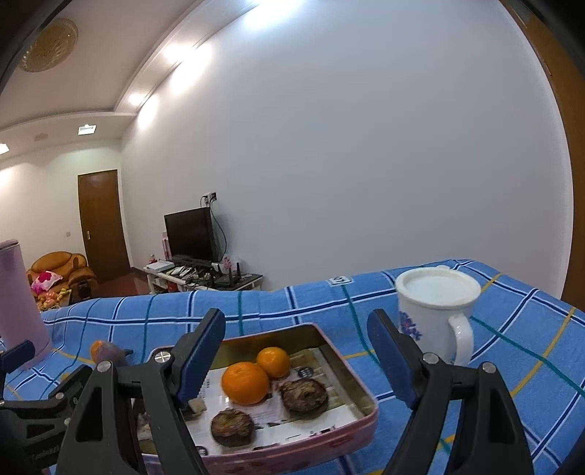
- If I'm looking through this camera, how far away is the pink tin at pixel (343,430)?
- Roughly 0.112 meters.
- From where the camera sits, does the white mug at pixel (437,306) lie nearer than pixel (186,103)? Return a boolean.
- True
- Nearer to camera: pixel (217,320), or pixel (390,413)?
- Pixel (217,320).
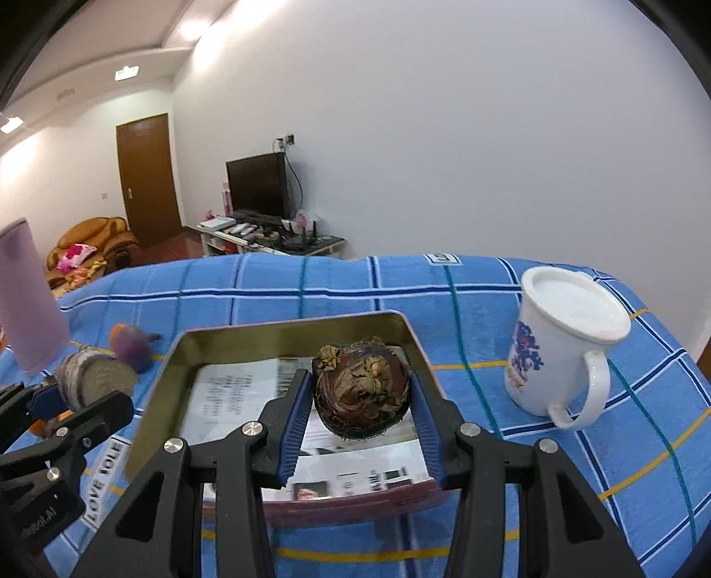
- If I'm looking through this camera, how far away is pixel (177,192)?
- Roughly 3.312 meters.
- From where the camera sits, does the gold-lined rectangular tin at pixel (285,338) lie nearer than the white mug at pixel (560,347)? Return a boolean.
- False
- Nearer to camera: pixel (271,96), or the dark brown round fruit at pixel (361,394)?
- The dark brown round fruit at pixel (361,394).
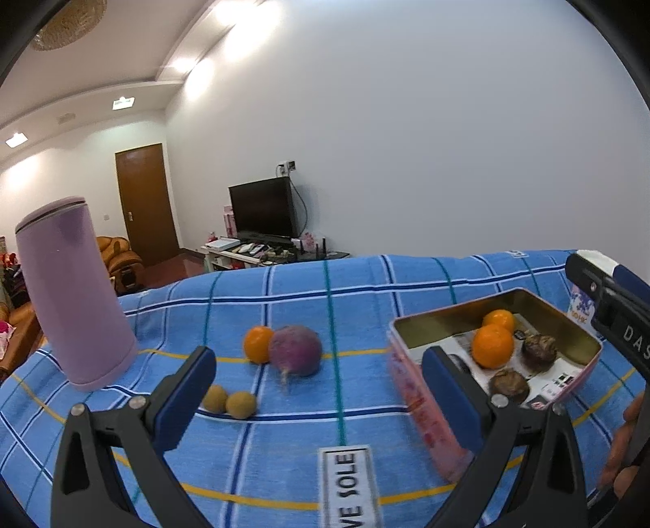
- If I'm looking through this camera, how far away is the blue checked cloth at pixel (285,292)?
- Roughly 0.307 meters.
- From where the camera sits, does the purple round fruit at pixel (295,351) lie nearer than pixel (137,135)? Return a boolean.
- True
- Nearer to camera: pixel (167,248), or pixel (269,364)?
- Pixel (269,364).
